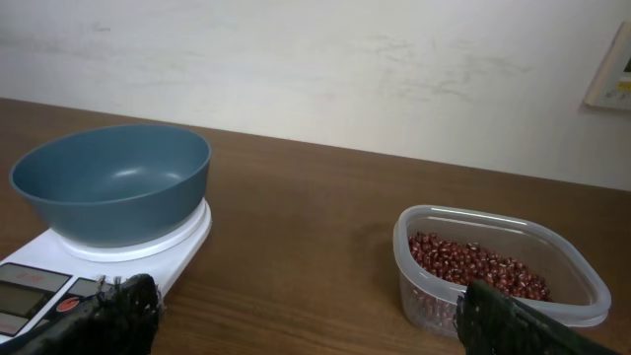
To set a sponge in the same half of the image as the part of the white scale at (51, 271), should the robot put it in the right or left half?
left

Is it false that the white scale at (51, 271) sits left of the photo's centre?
no

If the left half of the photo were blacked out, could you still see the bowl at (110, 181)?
no

